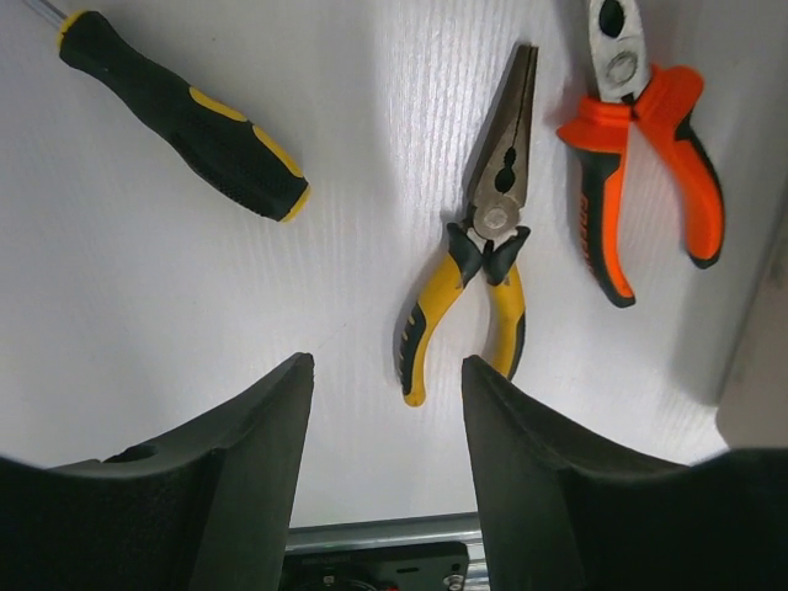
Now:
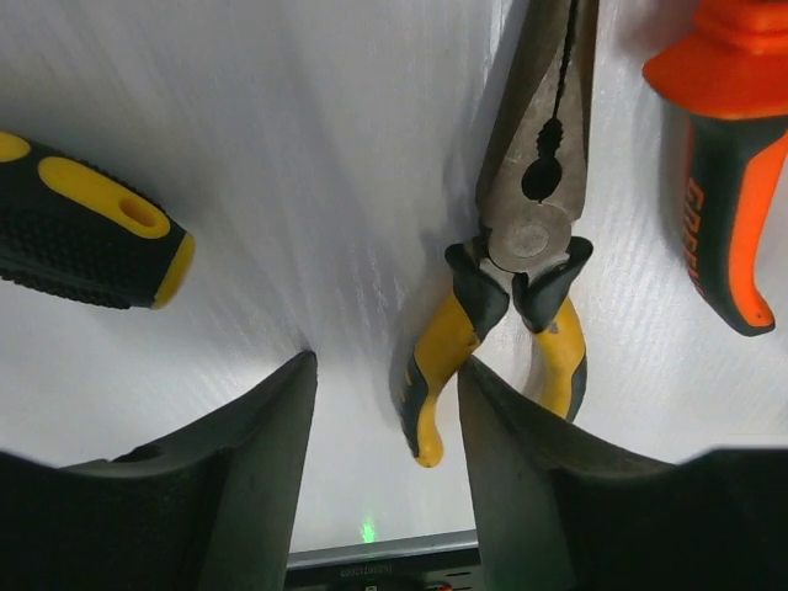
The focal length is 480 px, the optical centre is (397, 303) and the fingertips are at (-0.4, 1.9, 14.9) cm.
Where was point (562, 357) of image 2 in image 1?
[511, 308]
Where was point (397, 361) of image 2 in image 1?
[401, 305]
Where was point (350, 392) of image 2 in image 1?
[362, 320]
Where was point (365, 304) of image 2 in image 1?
[389, 256]
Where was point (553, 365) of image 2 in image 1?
[505, 314]
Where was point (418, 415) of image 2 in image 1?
[415, 350]
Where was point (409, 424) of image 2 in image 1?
[406, 360]
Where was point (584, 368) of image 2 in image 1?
[524, 321]
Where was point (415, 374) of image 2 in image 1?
[417, 314]
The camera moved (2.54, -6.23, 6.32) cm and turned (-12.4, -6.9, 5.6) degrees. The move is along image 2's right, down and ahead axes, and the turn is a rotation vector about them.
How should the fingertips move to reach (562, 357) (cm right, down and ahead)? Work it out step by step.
In image 1: (511, 308)
Lens distortion: small
Corrected for the turn = (511, 308) rotated by (12.4, 6.9, -5.6) degrees = (573, 186)
Disparity in y = 186 − 357 = -171 px
Pixels from centre = 186 − 303 = -117 px
Depth = (focal length × move down − pixels from centre × move ahead) / disparity = (480 × (-6.23) − (-117) × 6.32) / (-171) = (-2990.4 − (-739.44)) / (-171) = -2250.96 / (-171) = 13.2 cm
Right of the camera = (x − centre x) × depth / focal length = (562 − 397) × 13.2 / 480 = 4.5 cm
Down from the camera = (y − centre y) × depth / focal length = (357 − 303) × 13.2 / 480 = 1.5 cm
Offset = (right, down, depth) − fingertips = (4.5, 1.5, 13.2) − (-0.4, 1.9, 14.9) = (4.9, -0.4, -1.7) cm
If I closed now, would that point be between the fingertips? maybe
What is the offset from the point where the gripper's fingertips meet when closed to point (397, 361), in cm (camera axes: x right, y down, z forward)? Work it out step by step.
In image 1: (401, 305)
Lens distortion: small
Corrected for the turn = (401, 305) rotated by (12.4, 6.9, -5.6) degrees = (455, 196)
Disparity in y = 196 − 361 = -165 px
Pixels from centre = 196 − 303 = -107 px
Depth = (focal length × move down − pixels from centre × move ahead) / disparity = (480 × (-6.23) − (-107) × 6.32) / (-165) = (-2990.4 − (-676.24)) / (-165) = -2314.16 / (-165) = 14.0 cm
Right of the camera = (x − centre x) × depth / focal length = (397 − 397) × 14.0 / 480 = 0.0 cm
Down from the camera = (y − centre y) × depth / focal length = (361 − 303) × 14.0 / 480 = 1.7 cm
Offset = (right, down, depth) − fingertips = (0.0, 1.7, 14.0) − (-0.4, 1.9, 14.9) = (0.4, -0.2, -0.9) cm
If I closed now, would that point be between the fingertips? yes
